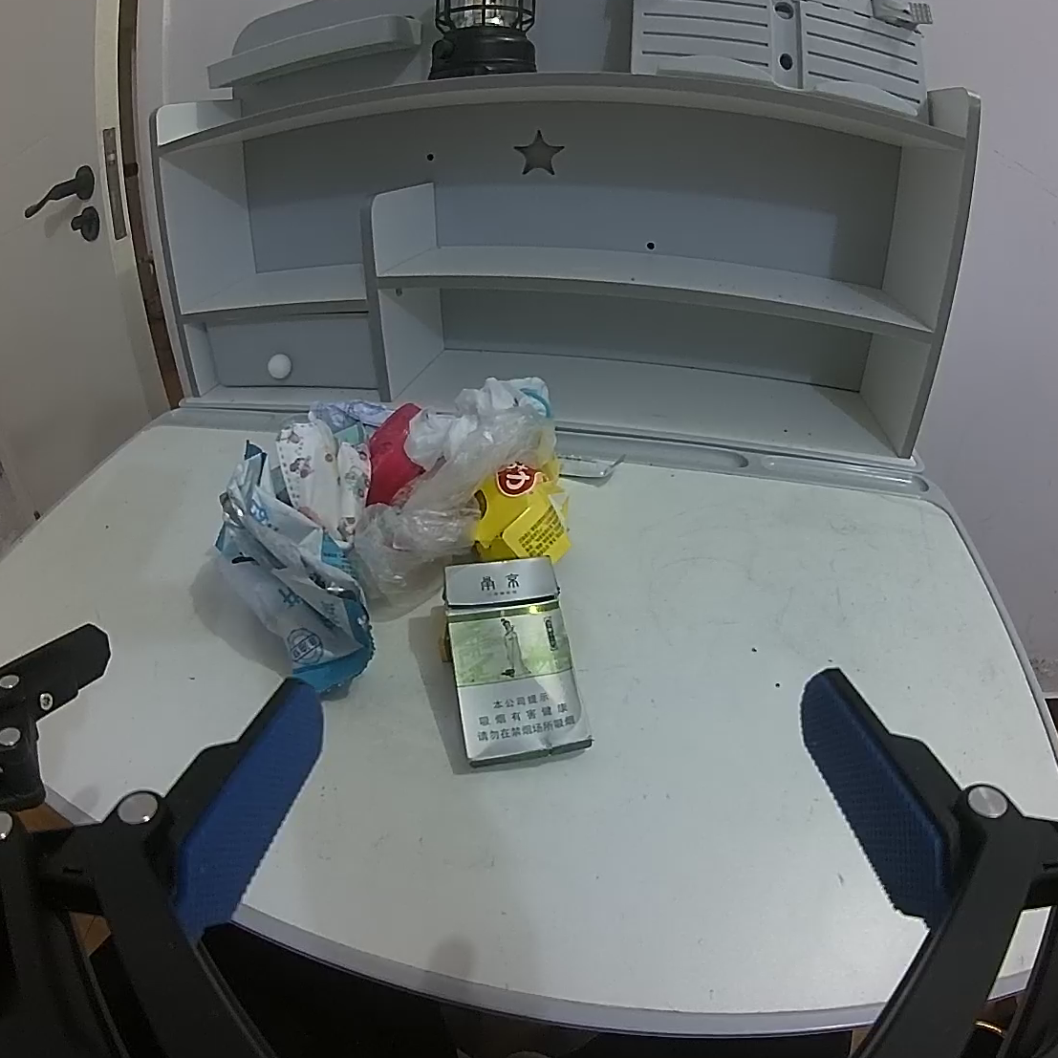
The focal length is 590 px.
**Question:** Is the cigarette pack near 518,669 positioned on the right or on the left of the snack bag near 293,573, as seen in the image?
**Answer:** right

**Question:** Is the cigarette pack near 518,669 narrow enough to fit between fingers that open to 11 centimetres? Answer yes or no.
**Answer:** yes

